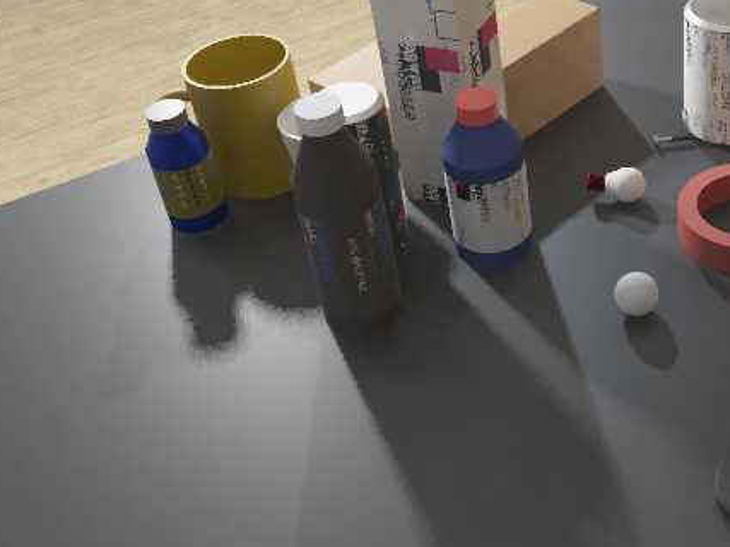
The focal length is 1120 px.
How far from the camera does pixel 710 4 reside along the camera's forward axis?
0.840 metres

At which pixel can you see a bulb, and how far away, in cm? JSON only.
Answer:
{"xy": [619, 183], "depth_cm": 83.2}

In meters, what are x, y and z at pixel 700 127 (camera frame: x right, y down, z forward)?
(0.269, -0.118, 0.880)

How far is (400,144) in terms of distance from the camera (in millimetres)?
864

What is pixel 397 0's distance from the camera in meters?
0.777

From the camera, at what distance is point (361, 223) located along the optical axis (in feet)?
2.381

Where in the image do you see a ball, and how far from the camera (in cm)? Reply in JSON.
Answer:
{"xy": [636, 293], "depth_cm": 73.2}

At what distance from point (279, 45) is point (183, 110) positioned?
0.105 meters

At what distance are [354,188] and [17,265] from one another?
338mm

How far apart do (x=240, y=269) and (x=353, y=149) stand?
0.193 m

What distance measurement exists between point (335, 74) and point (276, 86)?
0.117m

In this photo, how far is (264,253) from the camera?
87.5 centimetres

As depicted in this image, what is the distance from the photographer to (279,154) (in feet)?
2.991

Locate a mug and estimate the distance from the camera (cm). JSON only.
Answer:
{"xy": [243, 110], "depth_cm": 87.8}

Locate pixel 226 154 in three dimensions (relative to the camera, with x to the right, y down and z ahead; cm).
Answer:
(-11.0, -9.5, 91.0)

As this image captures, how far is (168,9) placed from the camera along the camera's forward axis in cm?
274.7

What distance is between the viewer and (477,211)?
2.569ft
